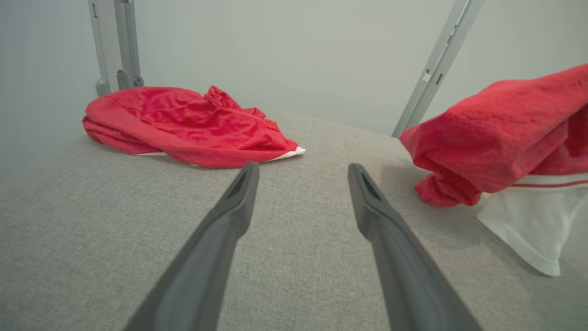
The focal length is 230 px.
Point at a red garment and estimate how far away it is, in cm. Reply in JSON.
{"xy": [511, 134], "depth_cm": 18.7}
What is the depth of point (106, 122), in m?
0.268
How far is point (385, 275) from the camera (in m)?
0.067
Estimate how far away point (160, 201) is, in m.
0.222
